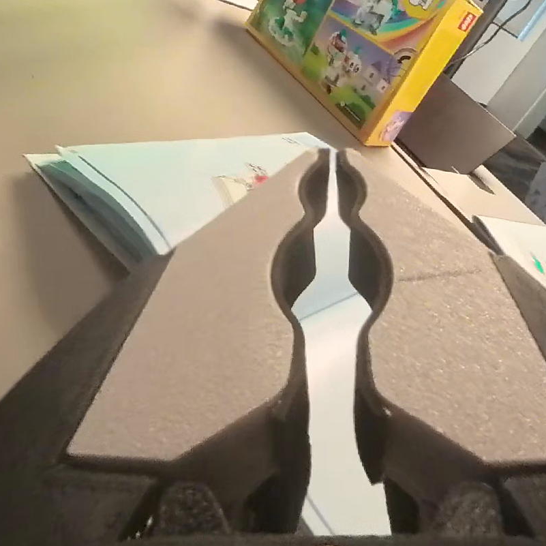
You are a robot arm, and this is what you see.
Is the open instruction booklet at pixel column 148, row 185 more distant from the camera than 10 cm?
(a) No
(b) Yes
b
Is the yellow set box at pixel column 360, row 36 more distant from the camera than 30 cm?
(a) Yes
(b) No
a
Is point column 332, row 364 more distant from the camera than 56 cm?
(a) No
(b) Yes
a
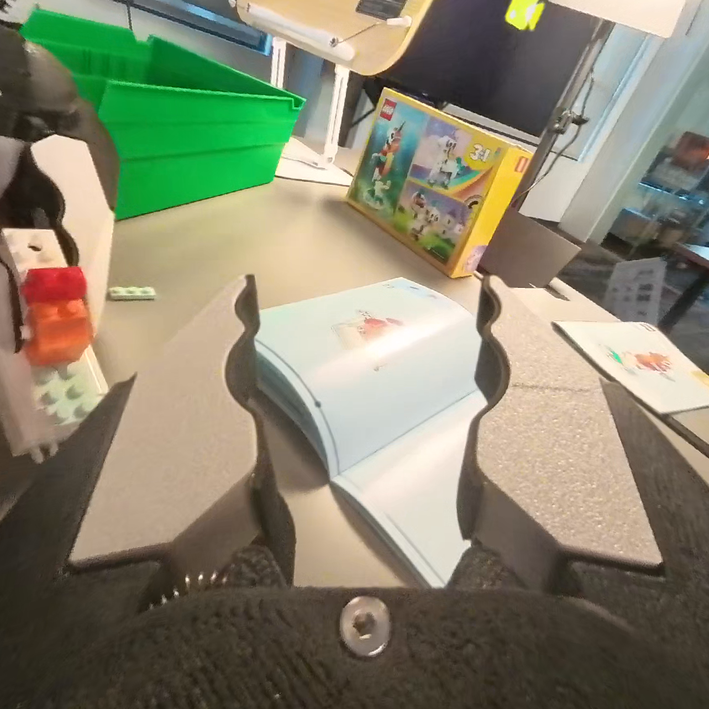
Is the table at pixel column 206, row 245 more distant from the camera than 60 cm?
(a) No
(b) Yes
a
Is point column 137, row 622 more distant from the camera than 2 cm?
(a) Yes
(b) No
a
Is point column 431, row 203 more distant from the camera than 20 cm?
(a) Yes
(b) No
a
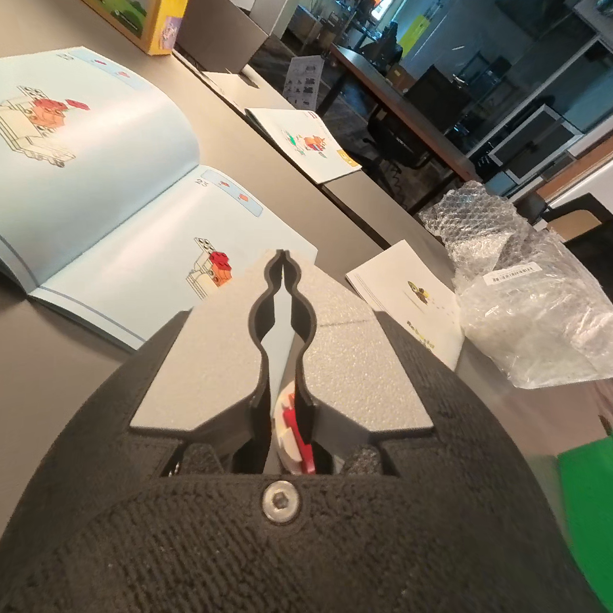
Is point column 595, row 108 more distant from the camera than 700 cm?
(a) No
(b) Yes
a
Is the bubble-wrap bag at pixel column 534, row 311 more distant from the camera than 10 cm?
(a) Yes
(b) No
a
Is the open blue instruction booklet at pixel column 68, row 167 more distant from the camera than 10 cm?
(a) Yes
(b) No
a
